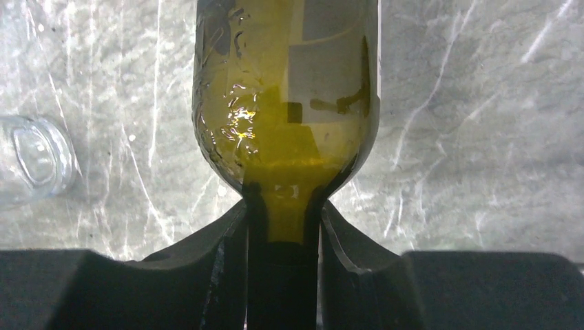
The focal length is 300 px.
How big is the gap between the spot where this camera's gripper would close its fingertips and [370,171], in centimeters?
10.2

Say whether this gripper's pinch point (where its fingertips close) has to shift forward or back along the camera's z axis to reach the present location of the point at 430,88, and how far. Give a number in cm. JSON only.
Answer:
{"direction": "forward", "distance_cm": 5.5}

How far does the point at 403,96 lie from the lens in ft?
0.691

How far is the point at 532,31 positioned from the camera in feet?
0.592

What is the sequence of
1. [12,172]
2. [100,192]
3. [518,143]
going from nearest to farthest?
[518,143], [100,192], [12,172]

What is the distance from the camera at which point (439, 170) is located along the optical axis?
215 mm

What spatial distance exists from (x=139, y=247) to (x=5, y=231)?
0.729ft

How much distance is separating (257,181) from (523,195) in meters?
0.199

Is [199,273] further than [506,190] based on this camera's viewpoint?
No

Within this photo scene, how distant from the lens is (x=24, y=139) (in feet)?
1.056

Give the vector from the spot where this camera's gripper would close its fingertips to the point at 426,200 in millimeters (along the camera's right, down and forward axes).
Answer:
(102, 9, 73)

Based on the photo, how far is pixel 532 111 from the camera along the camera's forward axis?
19.0cm

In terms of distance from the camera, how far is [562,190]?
0.640 feet

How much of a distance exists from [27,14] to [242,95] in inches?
13.67

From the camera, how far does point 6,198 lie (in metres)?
0.361

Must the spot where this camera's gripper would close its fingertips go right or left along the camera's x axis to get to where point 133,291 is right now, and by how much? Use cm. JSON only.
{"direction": "left", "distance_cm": 2.0}

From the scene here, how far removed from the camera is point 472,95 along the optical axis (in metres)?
0.198

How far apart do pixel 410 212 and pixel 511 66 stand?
118 mm

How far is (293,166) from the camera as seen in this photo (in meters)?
0.093

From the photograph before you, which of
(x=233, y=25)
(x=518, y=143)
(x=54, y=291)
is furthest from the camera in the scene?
(x=518, y=143)

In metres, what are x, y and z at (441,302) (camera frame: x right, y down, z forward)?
(0.015, 0.014, 0.030)

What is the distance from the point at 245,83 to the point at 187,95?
0.632 ft

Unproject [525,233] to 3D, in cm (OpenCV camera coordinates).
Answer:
(16.0, 4.9, 20.7)

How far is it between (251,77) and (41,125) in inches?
13.41

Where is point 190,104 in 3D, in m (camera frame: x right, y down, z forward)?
(-0.094, -0.052, 0.263)

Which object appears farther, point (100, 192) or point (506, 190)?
point (100, 192)
